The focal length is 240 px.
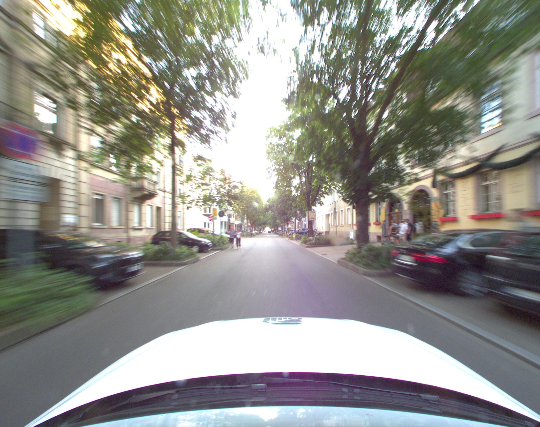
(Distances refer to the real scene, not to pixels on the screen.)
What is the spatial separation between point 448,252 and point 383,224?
1571 centimetres

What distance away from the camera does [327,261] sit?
11.5m

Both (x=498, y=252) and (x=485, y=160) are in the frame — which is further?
(x=485, y=160)

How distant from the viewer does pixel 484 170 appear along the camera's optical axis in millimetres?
10471

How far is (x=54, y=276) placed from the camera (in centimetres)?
445

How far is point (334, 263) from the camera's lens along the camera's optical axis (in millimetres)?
10752

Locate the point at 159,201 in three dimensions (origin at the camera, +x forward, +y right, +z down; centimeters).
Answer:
(2285, -1017, -104)

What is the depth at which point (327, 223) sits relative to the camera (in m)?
40.2

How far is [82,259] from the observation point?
588 centimetres

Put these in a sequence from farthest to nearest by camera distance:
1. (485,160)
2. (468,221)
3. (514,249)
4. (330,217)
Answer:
(330,217) → (468,221) → (485,160) → (514,249)

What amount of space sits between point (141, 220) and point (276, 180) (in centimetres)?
1228

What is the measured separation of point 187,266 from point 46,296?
250 inches

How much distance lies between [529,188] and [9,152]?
1457 cm

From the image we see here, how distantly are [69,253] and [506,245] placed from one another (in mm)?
8874

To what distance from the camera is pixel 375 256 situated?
332 inches

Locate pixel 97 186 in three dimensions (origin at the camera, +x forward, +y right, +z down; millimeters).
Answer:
(14754, -10148, -1526)

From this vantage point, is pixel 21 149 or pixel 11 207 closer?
pixel 21 149

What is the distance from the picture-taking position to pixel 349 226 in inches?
1104

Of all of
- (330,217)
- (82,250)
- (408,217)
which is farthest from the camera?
(330,217)

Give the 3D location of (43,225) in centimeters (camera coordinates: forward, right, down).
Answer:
(1197, -1085, 62)

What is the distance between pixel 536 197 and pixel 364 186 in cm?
632

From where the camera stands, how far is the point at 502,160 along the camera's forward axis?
9.63 m

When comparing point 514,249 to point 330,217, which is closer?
point 514,249
